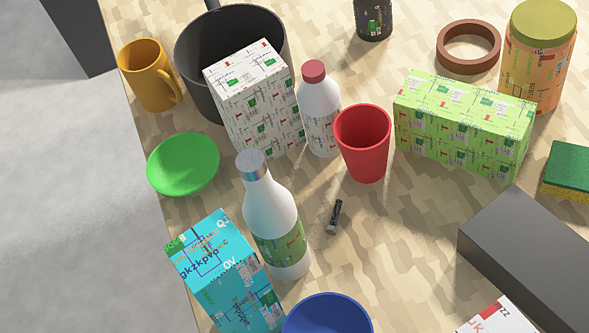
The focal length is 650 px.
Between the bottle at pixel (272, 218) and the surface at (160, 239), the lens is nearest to the bottle at pixel (272, 218).
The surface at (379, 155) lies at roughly 82 centimetres from the camera.
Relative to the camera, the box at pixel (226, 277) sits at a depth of 63 centimetres.
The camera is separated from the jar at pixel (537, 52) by 80 centimetres.
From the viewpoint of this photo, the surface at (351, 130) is 87 centimetres away.
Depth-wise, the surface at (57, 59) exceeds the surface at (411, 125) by 165 centimetres.
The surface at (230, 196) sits 91 centimetres from the camera.
